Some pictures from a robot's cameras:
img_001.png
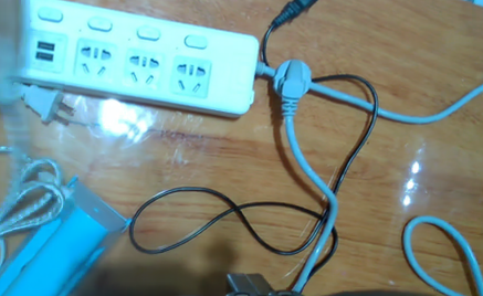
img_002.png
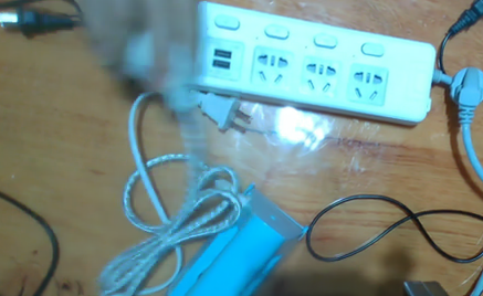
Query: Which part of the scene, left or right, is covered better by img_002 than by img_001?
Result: Left
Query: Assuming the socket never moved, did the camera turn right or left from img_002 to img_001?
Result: Right
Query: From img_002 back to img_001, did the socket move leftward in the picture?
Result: Yes
